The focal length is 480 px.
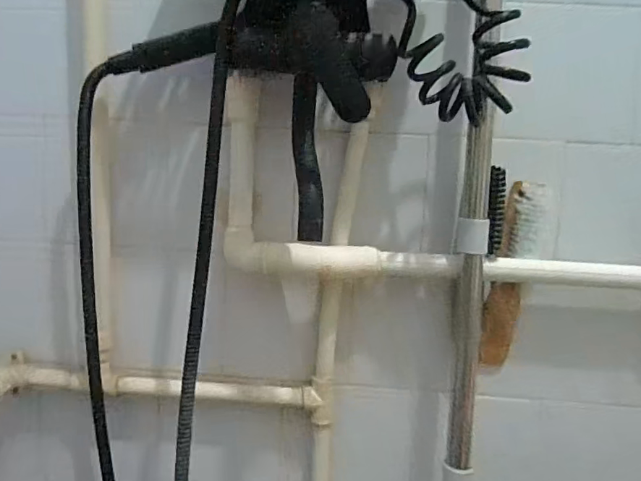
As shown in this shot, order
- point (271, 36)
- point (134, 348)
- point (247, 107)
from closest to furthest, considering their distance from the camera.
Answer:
1. point (271, 36)
2. point (247, 107)
3. point (134, 348)

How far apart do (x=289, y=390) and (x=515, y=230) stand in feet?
1.031

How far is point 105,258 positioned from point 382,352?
349mm

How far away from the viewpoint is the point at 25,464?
0.608 metres

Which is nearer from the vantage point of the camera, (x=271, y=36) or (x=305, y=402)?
(x=271, y=36)

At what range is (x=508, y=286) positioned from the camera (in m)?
0.578

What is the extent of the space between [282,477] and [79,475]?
252mm

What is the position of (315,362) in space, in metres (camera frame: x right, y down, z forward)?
(-0.008, 0.140, 0.583)

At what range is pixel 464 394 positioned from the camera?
546 mm

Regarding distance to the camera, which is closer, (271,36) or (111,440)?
(271,36)

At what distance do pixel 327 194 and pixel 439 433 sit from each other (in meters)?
0.314

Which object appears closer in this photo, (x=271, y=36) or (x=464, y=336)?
(x=271, y=36)

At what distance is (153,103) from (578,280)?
0.506m

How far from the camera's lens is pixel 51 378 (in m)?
0.570

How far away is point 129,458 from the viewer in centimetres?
59.9

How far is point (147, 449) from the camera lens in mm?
615

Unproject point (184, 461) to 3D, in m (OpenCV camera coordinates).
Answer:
(-0.130, 0.206, 0.472)

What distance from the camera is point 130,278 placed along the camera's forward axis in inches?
22.17

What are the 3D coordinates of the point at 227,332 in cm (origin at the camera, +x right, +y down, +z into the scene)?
(-11.4, 10.9, 59.2)

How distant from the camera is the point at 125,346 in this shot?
0.569 meters

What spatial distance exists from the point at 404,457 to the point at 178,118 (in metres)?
0.491

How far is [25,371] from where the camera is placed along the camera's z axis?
0.570 metres

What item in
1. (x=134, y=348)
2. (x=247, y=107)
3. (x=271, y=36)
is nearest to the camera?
(x=271, y=36)
